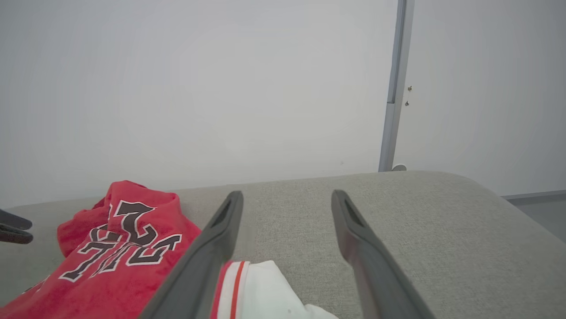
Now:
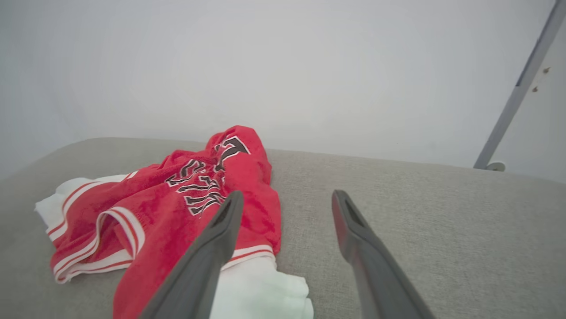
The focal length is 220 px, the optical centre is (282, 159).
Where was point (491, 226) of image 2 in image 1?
[375, 214]
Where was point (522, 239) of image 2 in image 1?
[399, 219]
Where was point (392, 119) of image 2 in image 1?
[305, 143]
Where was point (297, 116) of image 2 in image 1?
[223, 153]
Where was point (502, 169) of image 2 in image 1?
[404, 169]
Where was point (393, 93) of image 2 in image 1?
[300, 122]
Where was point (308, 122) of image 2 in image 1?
[235, 157]
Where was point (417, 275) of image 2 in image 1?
[314, 266]
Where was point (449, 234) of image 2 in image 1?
hidden
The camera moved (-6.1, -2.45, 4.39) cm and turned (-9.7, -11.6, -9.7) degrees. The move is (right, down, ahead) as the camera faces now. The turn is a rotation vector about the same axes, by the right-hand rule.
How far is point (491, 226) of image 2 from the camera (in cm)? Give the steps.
Same point in image 1: (375, 214)
Lens distortion: too large to triangulate
Depth by eye ≈ 25.0 cm
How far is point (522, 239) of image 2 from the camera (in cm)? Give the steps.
Same point in image 1: (399, 219)
Lens distortion: too large to triangulate
Depth by eye ≈ 23.3 cm
